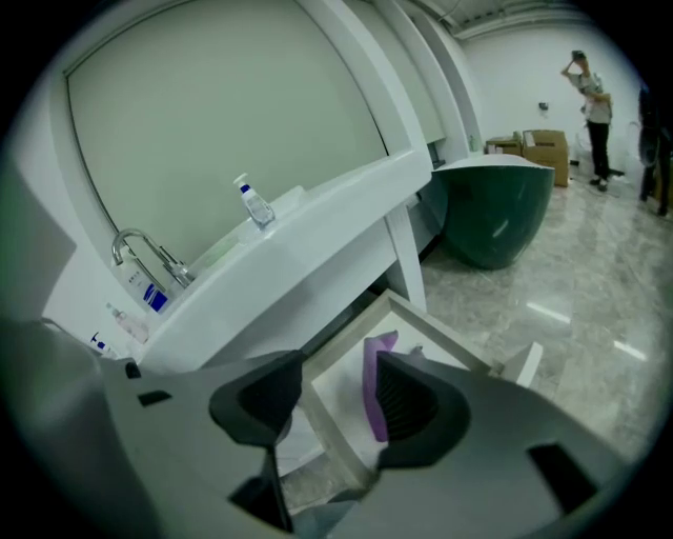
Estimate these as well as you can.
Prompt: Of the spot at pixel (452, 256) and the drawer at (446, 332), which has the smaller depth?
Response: The drawer at (446, 332)

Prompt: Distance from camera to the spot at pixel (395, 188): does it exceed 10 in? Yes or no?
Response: No

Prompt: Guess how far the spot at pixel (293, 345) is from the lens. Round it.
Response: Around 0.19 m

